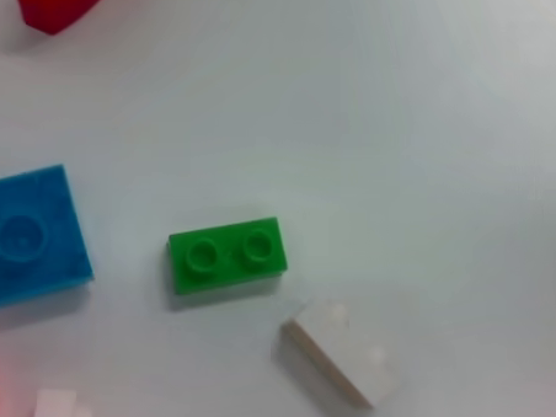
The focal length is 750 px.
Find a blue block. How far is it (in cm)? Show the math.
Location: (14, 224)
Endpoints: (2, 178), (32, 296)
Apparent span = sqrt((32 - 2)^2 + (296 - 178)^2) = 122 px
Real span: about 3.3 cm
Depth = focal length * real span / apparent span = 750 * 3.3 / 122 = 20.3 cm
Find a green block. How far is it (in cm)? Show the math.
Location: (235, 254)
Endpoints: (172, 265), (282, 247)
Apparent span = sqrt((282 - 172)^2 + (265 - 247)^2) = 111 px
Real span: about 3.1 cm
Depth = focal length * real span / apparent span = 750 * 3.1 / 111 = 20.9 cm
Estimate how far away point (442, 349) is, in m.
0.22
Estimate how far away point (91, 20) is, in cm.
22.4
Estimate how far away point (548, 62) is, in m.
0.24
